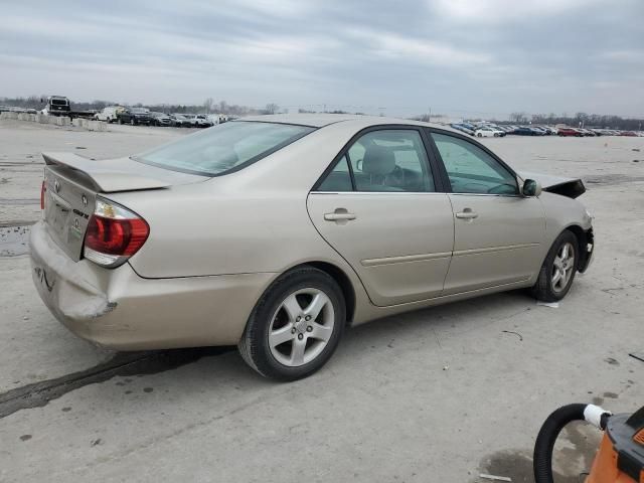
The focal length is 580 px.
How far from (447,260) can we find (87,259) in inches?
92.9

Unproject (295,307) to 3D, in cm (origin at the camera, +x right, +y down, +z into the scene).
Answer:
(-15, 38, 330)

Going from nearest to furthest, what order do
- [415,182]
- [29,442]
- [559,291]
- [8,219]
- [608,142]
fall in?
[29,442]
[415,182]
[559,291]
[8,219]
[608,142]

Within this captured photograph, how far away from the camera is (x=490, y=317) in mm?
4746

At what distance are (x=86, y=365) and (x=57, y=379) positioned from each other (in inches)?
8.2

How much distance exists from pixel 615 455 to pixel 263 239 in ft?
6.25

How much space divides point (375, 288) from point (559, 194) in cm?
250

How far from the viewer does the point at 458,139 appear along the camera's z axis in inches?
174

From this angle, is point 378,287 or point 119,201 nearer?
point 119,201

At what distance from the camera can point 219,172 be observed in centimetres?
328

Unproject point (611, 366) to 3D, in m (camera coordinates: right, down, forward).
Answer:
(1.95, 0.85, 3.91)

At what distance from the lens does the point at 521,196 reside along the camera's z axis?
15.3 feet

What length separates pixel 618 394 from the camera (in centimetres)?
350

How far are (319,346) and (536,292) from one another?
2.54 metres

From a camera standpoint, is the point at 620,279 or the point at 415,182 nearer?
the point at 415,182

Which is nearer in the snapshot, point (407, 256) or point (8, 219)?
point (407, 256)

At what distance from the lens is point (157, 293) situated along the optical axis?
110 inches

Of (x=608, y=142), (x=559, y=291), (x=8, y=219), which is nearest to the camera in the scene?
(x=559, y=291)

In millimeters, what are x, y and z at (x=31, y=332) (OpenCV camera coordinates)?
(-1949, 611, 3887)

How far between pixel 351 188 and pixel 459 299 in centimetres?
138

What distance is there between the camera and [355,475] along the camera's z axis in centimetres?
260

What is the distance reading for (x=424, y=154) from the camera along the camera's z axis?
4117mm

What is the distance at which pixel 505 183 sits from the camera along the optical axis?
15.1 feet
